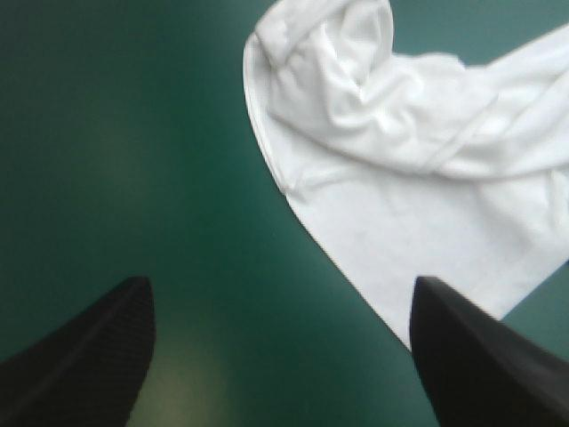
- I'd like the distance from the camera to the spot at pixel (132,182). Answer in a sentence.
- That's 0.427 m.
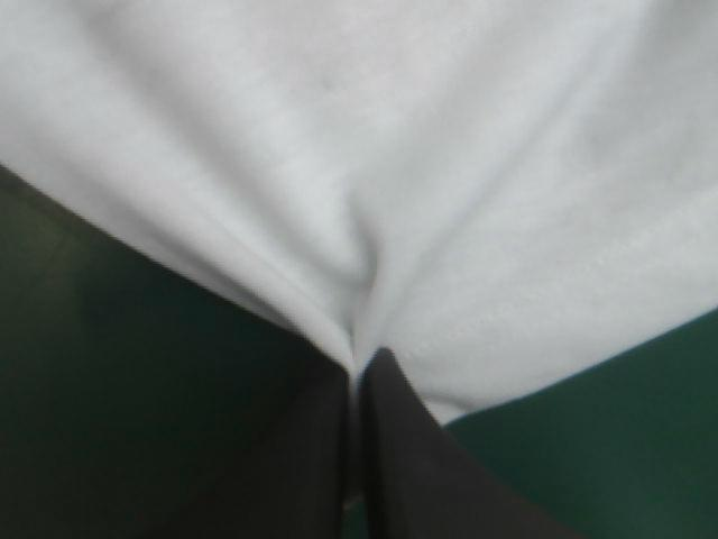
- I'd like the distance from the camera to the spot at pixel (19,128). Answer in a sentence.
- That's 0.088 m.
